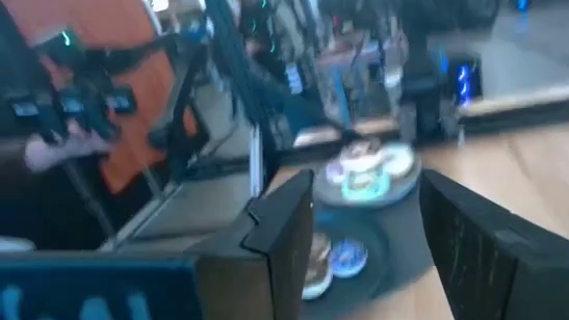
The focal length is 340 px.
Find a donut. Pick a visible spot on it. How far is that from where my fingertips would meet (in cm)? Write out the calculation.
Where the fingertips would meet: at (365, 193), depth ≈ 10.9 cm
Donut: at (347, 258), depth ≈ 42.4 cm
Forward = object depth - fingertip depth = 42.4 - 10.9 = 31.5 cm
Right of the fingertips ≈ 0.9 cm
Down from the fingertips ≈ 13.5 cm
Distance = sqrt(forward^2 + right^2 + down^2) = sqrt(31.5^2 + 0.9^2 + 13.5^2) = 34.3 cm
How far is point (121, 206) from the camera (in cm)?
239.1
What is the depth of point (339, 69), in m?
2.043
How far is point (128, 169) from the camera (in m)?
2.456
